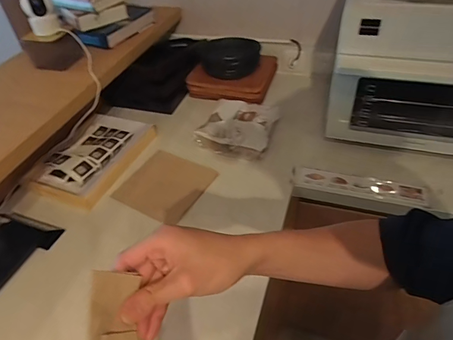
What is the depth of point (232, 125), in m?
0.979
